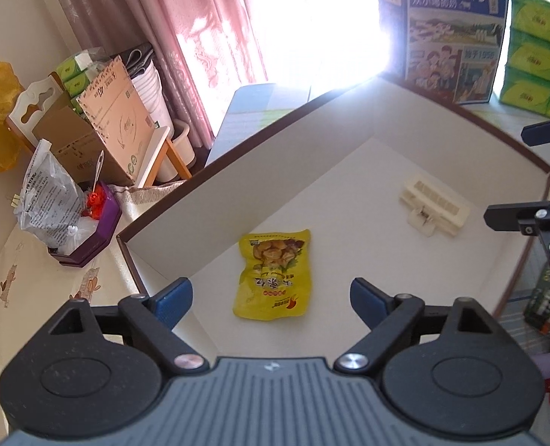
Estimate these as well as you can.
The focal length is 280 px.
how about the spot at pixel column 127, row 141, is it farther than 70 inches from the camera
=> no
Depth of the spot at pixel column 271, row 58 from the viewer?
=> About 127.4 centimeters.
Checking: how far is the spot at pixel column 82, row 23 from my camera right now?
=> 93.7 centimeters from the camera.
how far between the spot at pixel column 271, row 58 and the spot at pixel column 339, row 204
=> They're about 125.8 centimeters apart.
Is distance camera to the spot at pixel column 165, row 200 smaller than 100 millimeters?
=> no
